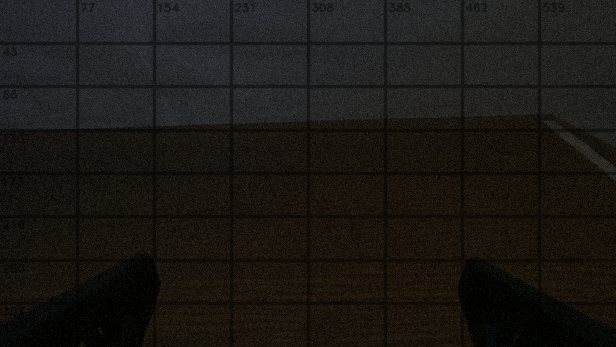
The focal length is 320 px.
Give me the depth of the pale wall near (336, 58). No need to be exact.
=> Depth: 562 millimeters.
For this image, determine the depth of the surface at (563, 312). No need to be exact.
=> Roughly 62 millimeters from the viewpoint.
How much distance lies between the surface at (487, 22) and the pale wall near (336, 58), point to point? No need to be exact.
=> Close to 266 millimeters.
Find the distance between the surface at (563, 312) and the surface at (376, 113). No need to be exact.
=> Close to 587 millimeters.
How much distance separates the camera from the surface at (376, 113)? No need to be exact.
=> Approximately 623 millimeters.
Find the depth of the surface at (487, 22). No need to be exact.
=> It's about 538 millimeters away.
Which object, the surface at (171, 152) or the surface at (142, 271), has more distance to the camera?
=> The surface at (171, 152) is farther.
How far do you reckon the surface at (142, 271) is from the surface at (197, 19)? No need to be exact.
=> About 532 millimeters, straight-line.
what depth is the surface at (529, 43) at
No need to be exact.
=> 560 millimeters from the camera.
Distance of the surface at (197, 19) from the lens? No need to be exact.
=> Its depth is about 518 millimeters.
